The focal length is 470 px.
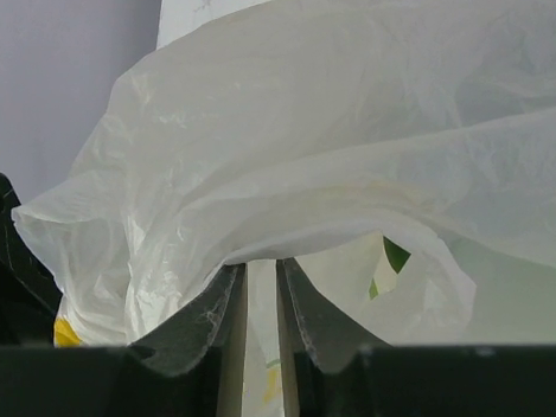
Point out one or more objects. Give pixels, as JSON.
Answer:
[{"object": "bag", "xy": [364, 151]}]

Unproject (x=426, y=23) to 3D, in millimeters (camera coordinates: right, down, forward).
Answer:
(82, -103, 256)

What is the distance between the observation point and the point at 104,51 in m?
0.702

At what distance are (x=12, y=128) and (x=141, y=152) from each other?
0.621 meters

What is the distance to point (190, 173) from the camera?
168 millimetres

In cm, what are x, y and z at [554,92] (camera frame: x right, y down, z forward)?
(15.0, -6.3, 25.2)

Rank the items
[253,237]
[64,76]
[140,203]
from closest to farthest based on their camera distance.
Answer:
1. [253,237]
2. [140,203]
3. [64,76]

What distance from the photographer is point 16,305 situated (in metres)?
0.192

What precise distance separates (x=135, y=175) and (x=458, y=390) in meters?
0.162

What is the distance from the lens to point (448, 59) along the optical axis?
0.816 feet

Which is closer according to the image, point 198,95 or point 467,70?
point 198,95

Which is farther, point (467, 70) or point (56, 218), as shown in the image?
point (467, 70)

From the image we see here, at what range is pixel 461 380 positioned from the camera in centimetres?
3.3

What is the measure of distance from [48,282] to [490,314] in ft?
0.801

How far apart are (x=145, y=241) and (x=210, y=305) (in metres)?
0.069

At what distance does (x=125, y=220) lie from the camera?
0.580ft

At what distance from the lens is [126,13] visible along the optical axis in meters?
0.688

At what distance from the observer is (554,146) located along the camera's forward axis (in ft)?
0.763
